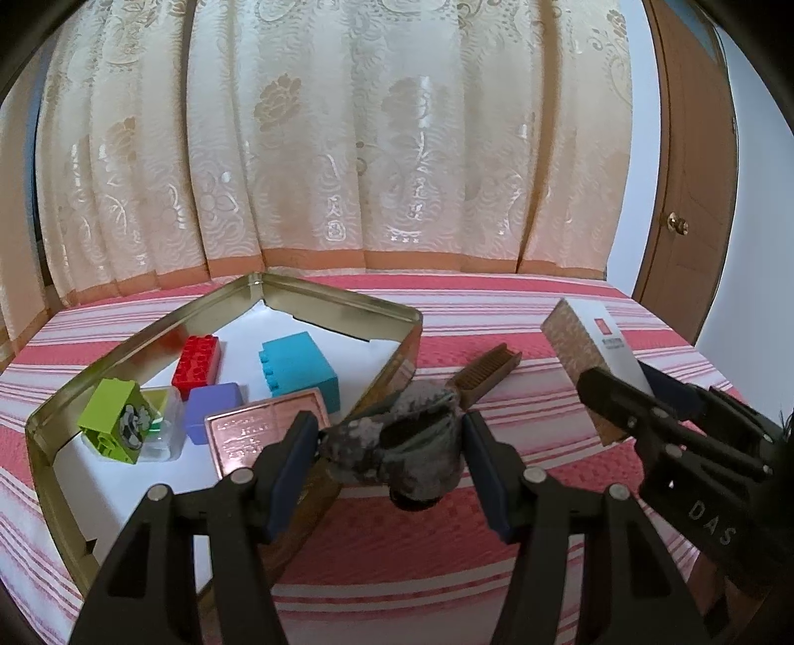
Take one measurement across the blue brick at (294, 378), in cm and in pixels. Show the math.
Actual size ≈ 4.5 cm
Endpoints: (268, 386), (332, 368)
Size in pixels = √((332 − 268)² + (386 − 368)²) = 66 px
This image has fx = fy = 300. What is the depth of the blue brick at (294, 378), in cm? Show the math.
Depth = focal length × actual size ÷ size in pixels = 300 × 4.5 ÷ 66 = 20.5 cm
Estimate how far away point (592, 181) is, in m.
0.400
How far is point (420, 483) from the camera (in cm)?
10.1
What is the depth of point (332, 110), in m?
0.298
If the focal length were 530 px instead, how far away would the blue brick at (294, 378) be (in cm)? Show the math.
Depth = focal length × actual size ÷ size in pixels = 530 × 4.5 ÷ 66 = 36.1 cm
